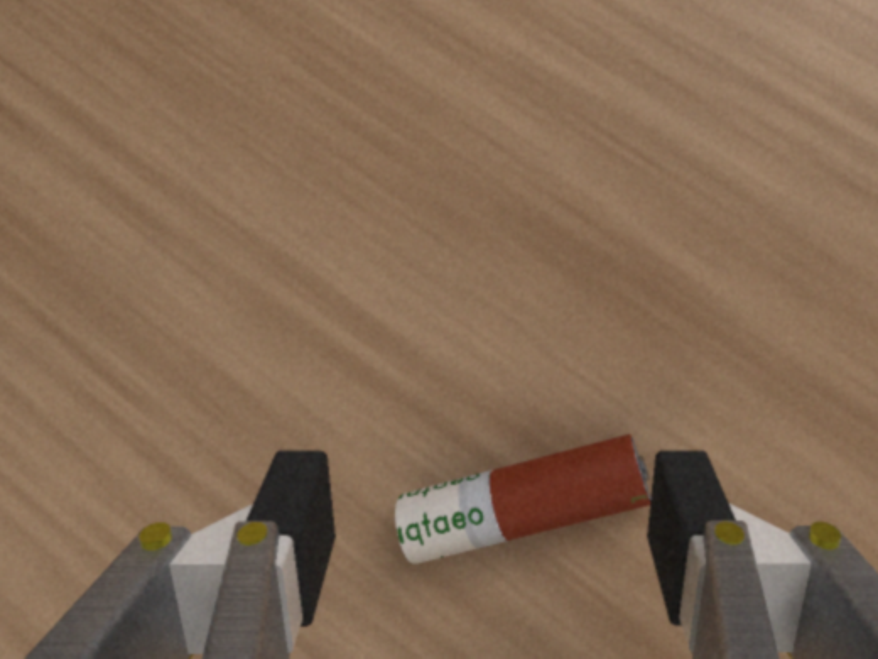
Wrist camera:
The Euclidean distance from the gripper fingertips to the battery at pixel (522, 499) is 4.8 cm.
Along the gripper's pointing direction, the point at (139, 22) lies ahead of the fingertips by 12.8 cm.
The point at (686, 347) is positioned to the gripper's right.
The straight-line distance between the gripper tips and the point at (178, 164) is 14.9 cm.
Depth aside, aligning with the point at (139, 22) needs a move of 11.1 cm to the left and 7.7 cm up.
